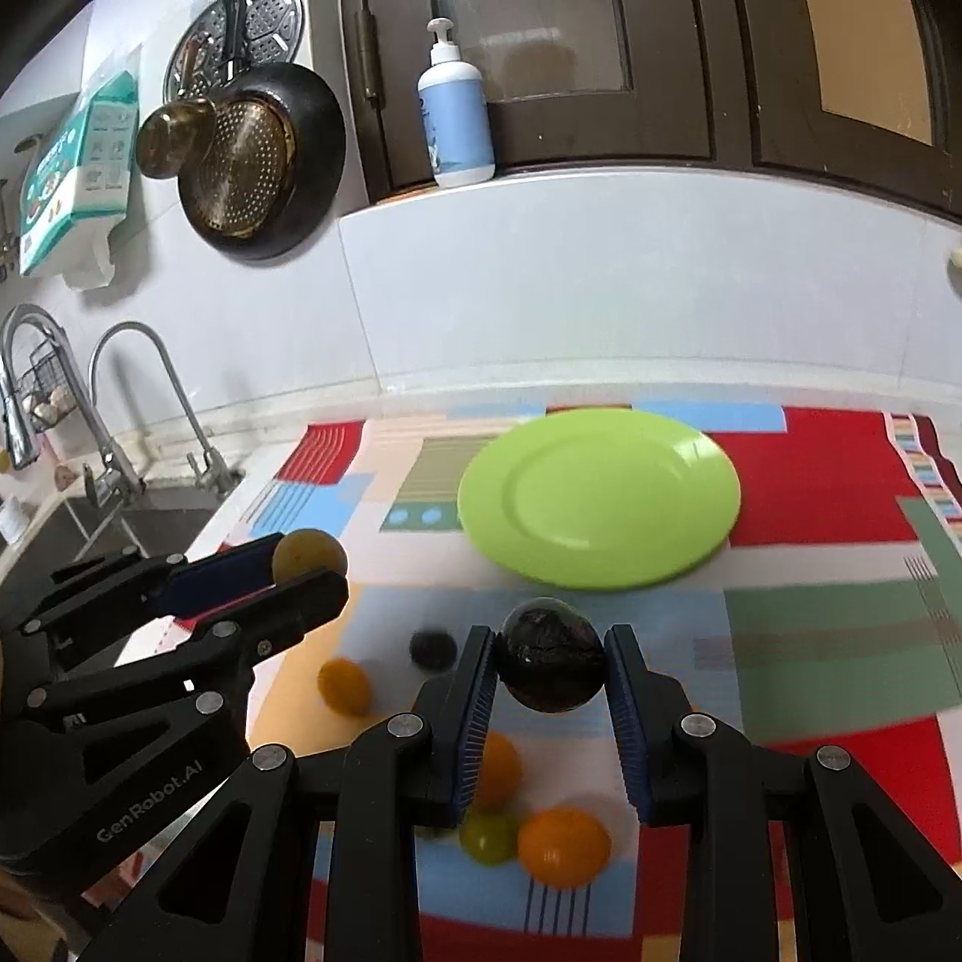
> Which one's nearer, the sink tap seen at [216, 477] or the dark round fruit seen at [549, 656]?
dark round fruit
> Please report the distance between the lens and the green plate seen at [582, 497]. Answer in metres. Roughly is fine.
0.36
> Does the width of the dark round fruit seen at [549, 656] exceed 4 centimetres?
No.
